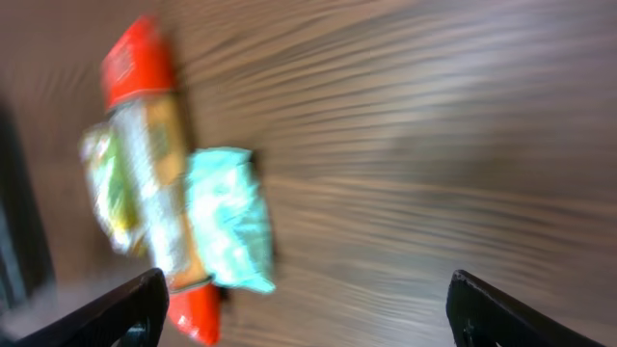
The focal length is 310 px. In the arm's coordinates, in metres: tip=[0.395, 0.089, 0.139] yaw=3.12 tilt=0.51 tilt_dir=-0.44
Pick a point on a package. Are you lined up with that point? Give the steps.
Package: at (228, 211)
Going straight down, the gripper lands at: (400, 180)
Offset right in the picture ≈ -0.138 m
Offset up in the picture ≈ -0.040 m
Picture right, in the arm's axes = (cos(yaw), sin(yaw)) = (cos(3.12), sin(3.12)) = (-1.000, 0.022)
Picture up, in the arm's axes = (-sin(yaw), cos(yaw)) = (-0.022, -1.000)
Move = offset right · picture right + offset up · picture up = -0.138 · (-1.000, 0.022) + (-0.040) · (-0.022, -1.000) = (0.139, 0.037) m
Target = tip + move = (0.395, 0.089) + (0.139, 0.037) = (0.534, 0.126) m
Length of the move = √(0.139² + 0.037²) = 0.144 m
Lined up (within 0.02 m)? 0.144 ≥ 0.02, so no
